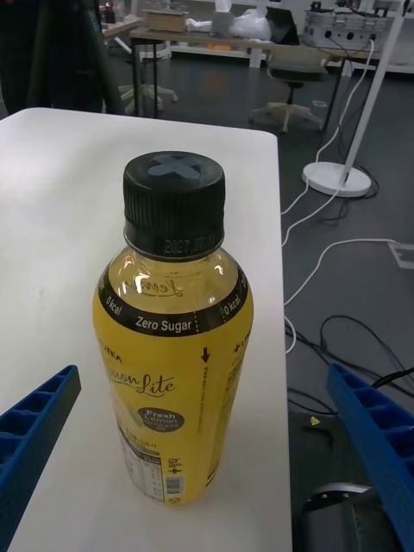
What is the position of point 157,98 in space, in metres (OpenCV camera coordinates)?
(-0.458, -1.698, 3.199)

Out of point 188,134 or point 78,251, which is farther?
point 188,134

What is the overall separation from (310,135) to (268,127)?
392mm

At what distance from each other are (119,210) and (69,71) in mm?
1048

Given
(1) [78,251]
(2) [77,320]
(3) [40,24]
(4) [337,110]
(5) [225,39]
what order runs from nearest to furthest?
(2) [77,320]
(1) [78,251]
(3) [40,24]
(5) [225,39]
(4) [337,110]

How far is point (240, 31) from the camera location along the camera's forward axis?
2.25 meters

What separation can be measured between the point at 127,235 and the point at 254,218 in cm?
39.8

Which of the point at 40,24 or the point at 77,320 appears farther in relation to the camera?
the point at 40,24

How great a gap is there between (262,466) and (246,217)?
0.33 m

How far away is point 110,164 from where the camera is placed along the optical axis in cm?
59.4

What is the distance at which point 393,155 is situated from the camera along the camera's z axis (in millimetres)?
2729

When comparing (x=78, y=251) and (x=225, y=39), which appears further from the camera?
(x=225, y=39)

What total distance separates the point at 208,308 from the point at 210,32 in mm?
2822

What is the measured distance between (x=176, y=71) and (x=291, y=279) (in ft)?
15.16

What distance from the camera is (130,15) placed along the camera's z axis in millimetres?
2489

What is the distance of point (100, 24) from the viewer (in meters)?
1.26

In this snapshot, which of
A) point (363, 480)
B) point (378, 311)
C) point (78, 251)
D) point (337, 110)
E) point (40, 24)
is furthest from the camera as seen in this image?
point (337, 110)

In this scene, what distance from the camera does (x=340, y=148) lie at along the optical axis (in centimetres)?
286.0

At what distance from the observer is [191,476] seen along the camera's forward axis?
0.588ft

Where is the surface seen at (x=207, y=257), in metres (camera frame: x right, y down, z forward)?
(0.001, -0.006, 0.107)

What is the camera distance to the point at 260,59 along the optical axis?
5.30 m

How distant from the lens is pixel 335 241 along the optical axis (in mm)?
1786

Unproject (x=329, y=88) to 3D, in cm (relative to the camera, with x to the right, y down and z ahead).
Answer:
(160.9, -247.2, 439.0)
